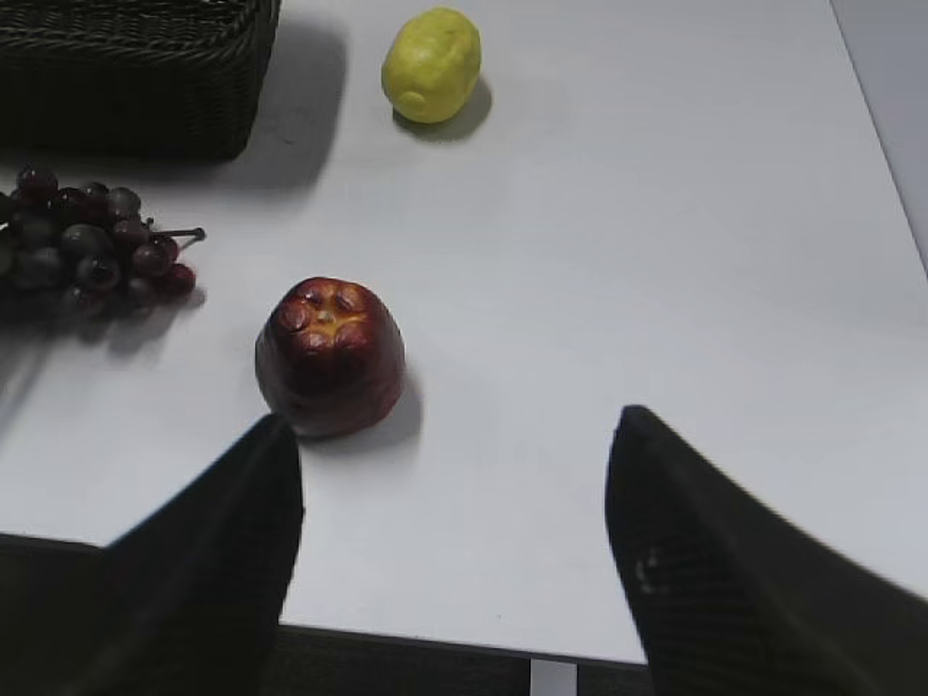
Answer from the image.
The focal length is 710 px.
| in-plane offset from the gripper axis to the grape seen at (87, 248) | left: 19 centimeters, down: 5 centimeters |
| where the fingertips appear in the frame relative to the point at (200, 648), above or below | above |
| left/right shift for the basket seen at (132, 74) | left: 19 centimeters |
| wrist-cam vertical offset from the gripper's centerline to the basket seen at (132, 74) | up: 3 centimeters |
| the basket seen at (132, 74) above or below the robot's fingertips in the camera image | above |
